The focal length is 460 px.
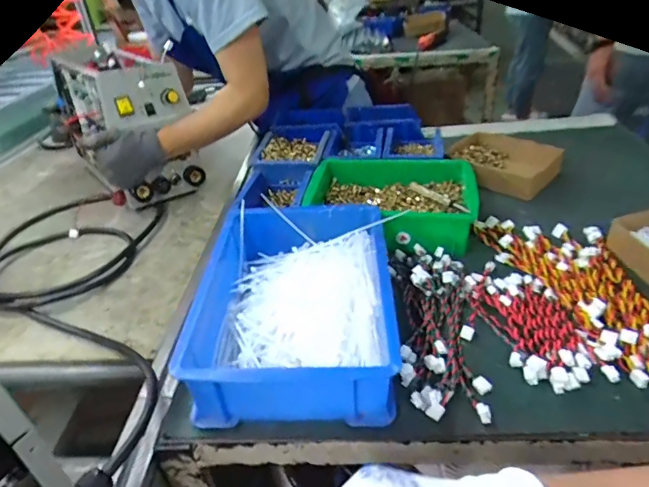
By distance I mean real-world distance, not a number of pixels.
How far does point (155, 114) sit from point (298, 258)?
0.401 m

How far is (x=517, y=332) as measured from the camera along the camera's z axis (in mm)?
516

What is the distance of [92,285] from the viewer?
68.3 cm

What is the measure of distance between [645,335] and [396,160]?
417 mm

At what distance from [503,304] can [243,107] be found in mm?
614

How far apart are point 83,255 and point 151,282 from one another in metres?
0.166

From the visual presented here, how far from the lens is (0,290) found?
68.1 centimetres

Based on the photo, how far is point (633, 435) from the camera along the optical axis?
41.1 centimetres

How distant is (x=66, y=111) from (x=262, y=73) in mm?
459

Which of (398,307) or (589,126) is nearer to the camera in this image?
(398,307)

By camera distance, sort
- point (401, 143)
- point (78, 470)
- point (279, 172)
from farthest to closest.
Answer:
point (401, 143)
point (279, 172)
point (78, 470)

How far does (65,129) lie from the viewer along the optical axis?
3.260 feet

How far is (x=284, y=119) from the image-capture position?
1.045 m

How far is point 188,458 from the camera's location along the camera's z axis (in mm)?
444

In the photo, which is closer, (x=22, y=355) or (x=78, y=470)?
(x=78, y=470)

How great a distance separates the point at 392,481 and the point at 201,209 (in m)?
0.677

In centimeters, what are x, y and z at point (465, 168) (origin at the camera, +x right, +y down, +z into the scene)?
(21.7, -11.6, 70.8)

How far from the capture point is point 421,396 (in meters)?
0.449

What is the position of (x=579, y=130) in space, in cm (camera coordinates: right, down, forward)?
(58.0, -25.6, 104.3)

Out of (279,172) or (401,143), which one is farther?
(401,143)

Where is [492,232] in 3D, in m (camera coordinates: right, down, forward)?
(0.256, -0.017, 0.699)

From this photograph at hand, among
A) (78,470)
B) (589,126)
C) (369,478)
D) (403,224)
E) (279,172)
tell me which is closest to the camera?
(369,478)

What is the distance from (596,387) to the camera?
45.9 cm
